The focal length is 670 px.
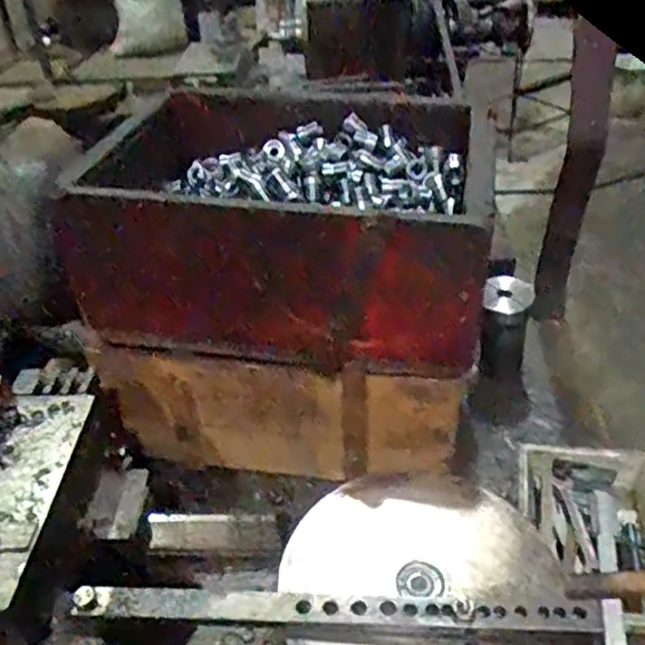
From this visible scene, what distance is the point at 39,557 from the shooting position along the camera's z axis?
1.425 feet

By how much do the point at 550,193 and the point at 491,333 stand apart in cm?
20.3

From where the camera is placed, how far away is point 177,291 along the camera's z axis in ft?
1.884

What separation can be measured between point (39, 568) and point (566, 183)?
703 mm

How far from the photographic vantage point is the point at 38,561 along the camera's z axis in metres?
0.432

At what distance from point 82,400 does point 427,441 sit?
1.004 feet

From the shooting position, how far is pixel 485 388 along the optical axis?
0.776 meters

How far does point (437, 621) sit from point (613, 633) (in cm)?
17.8

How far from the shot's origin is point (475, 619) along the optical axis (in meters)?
0.412

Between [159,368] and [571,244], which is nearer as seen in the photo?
[159,368]

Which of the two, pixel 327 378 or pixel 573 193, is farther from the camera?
pixel 573 193

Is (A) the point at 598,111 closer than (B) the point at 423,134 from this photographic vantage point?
No

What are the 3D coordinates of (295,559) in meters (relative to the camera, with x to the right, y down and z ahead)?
(-0.019, 0.167, 0.470)

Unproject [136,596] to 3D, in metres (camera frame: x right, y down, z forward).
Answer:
(-0.124, 0.184, 0.447)

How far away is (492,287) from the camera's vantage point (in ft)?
2.462

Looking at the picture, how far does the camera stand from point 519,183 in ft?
2.717

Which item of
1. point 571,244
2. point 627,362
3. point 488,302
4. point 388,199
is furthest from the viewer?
point 627,362

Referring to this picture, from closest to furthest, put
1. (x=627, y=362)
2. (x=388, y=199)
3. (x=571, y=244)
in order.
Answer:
(x=388, y=199) < (x=571, y=244) < (x=627, y=362)

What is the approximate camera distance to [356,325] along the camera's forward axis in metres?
0.563

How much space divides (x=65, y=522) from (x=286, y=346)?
0.221 m

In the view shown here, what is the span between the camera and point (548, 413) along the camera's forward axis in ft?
2.492

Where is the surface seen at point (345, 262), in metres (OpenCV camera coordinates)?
(0.018, -0.048, 0.532)

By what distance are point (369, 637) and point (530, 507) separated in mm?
260
